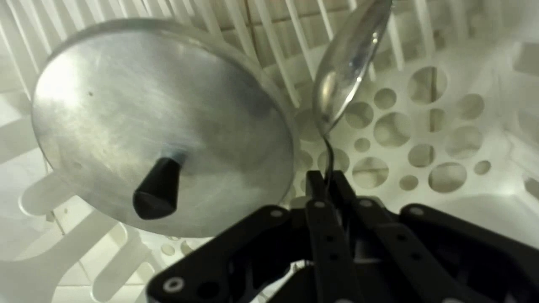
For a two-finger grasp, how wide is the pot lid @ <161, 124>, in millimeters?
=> 147mm
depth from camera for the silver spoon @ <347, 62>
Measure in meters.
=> 0.140m
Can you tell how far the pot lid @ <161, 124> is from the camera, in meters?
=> 0.171m
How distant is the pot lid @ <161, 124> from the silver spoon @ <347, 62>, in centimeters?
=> 10.3cm
